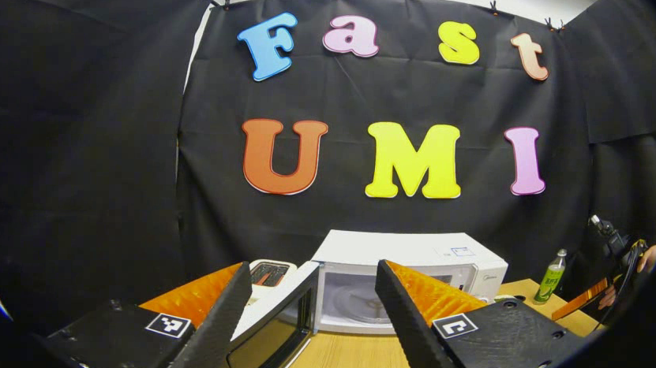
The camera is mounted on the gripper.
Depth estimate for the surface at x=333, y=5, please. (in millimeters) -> 793 mm.
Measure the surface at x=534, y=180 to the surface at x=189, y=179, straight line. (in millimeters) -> 1302 mm.
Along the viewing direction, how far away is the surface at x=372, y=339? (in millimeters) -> 470 mm.
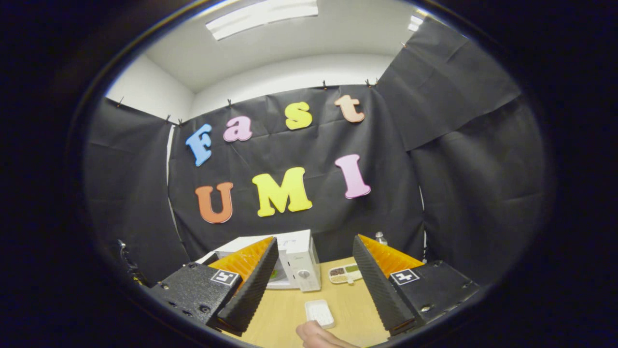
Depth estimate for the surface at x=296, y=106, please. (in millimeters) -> 1036 mm.
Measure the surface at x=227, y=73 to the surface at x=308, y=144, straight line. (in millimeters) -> 1851 mm.
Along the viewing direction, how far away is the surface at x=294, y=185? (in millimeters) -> 932 mm.
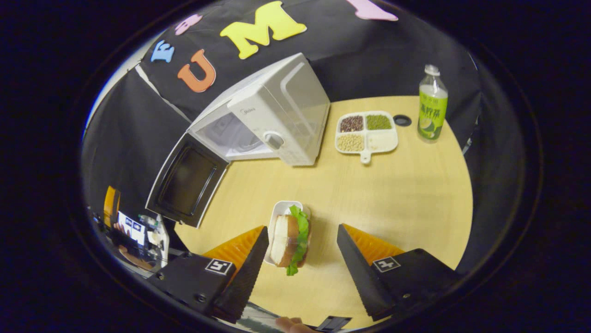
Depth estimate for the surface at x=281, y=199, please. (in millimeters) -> 352 mm.
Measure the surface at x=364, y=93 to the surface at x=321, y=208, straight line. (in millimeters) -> 528 mm.
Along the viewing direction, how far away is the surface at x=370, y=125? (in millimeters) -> 334 mm.
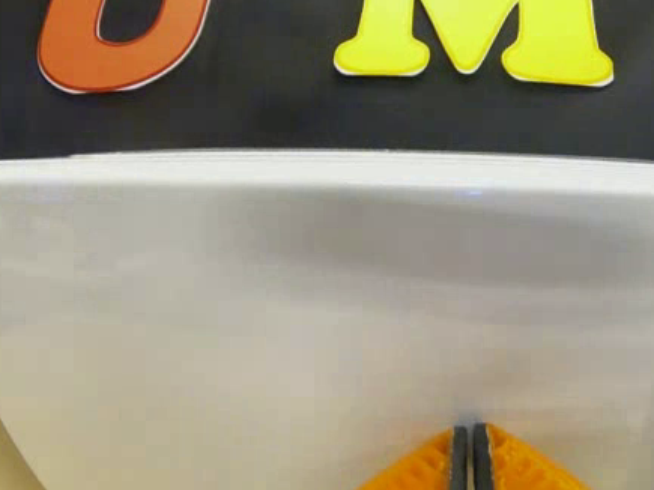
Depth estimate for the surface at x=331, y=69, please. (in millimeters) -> 498 mm.
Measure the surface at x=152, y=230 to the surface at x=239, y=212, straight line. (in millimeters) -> 29 mm.
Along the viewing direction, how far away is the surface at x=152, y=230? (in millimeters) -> 136 mm.
